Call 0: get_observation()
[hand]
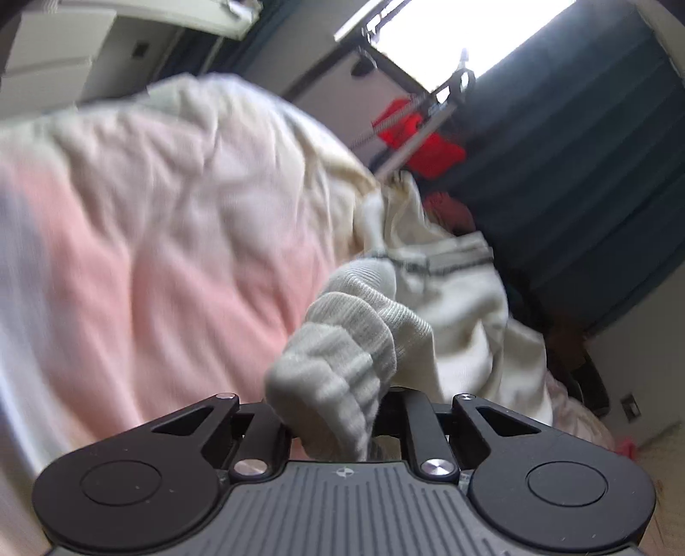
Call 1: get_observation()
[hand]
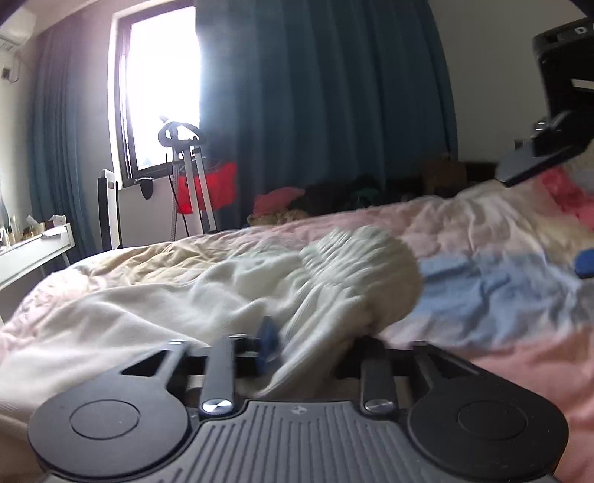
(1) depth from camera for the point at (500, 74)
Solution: The range from the camera to the point at (500, 74) is 42.1 in.
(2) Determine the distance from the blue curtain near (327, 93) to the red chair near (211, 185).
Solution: From the blue curtain near (327, 93) to the red chair near (211, 185) it is 36.6 in.
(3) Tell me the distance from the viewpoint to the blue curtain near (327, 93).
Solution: The distance from the camera to the blue curtain near (327, 93) comes out to 58.3 in.
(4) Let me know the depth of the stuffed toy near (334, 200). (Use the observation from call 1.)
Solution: Relative to the camera, the stuffed toy near (334, 200) sits at a depth of 50.9 in.
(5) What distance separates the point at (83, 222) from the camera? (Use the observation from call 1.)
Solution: From where the picture was taken, the point at (83, 222) is about 55.7 in away.
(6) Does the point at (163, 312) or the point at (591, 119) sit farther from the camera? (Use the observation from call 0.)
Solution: Checking the point at (163, 312) against the point at (591, 119), the farther from the camera turns out to be the point at (591, 119).
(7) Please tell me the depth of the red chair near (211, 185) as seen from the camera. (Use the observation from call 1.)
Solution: The depth of the red chair near (211, 185) is 47.8 in.
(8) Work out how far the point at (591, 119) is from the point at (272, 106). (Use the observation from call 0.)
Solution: The actual distance between the point at (591, 119) and the point at (272, 106) is close to 63.6 in.
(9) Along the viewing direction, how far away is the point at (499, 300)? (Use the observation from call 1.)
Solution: The point at (499, 300) has a depth from the camera of 8.8 in.
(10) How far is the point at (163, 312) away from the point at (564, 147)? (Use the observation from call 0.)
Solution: The 3D distance between the point at (163, 312) and the point at (564, 147) comes to 69.5 in.
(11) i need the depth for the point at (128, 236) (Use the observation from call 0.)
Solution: The scene depth at the point at (128, 236) is 7.0 in.
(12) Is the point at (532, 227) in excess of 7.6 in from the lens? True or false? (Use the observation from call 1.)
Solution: true
